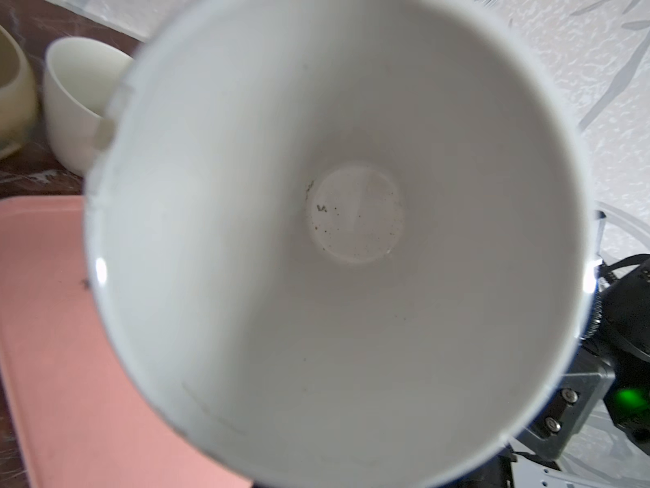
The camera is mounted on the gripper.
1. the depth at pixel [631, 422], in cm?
Pixel [631, 422] sits about 19.2 centimeters away.
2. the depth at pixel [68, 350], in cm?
Pixel [68, 350] sits about 23.4 centimeters away.
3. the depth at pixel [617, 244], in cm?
Pixel [617, 244] sits about 51.2 centimeters away.
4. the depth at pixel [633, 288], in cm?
Pixel [633, 288] sits about 17.9 centimeters away.
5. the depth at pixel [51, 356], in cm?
Pixel [51, 356] sits about 22.7 centimeters away.
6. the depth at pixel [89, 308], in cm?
Pixel [89, 308] sits about 25.4 centimeters away.
